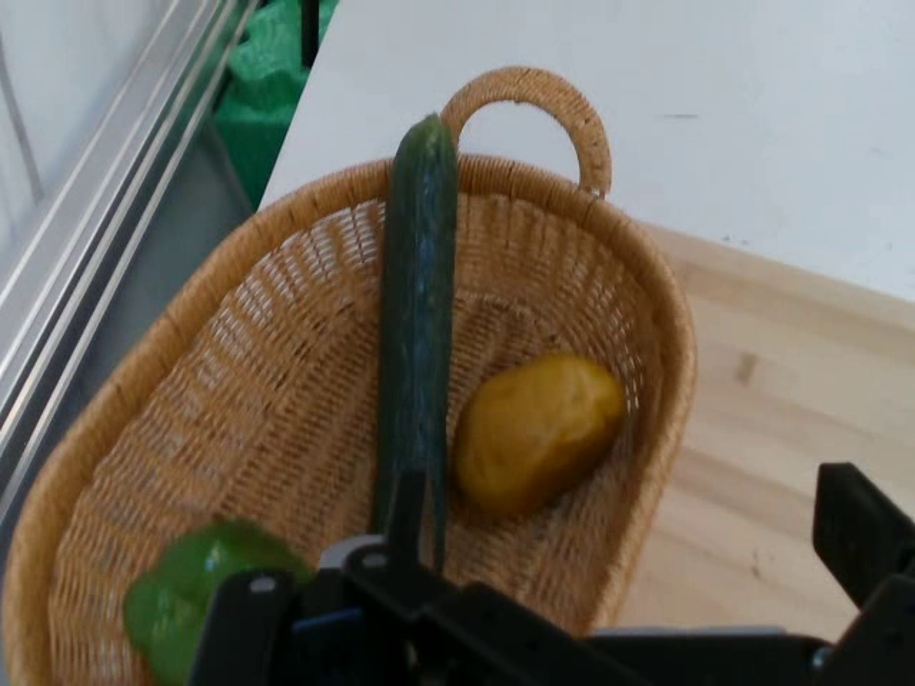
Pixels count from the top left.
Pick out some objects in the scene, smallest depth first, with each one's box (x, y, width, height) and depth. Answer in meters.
1. green bell pepper: [123, 522, 190, 164]; 0.348 m
2. yellow potato: [453, 353, 172, 163]; 0.404 m
3. green cucumber: [372, 114, 87, 455]; 0.444 m
4. brown wicker basket: [3, 67, 692, 619]; 0.486 m

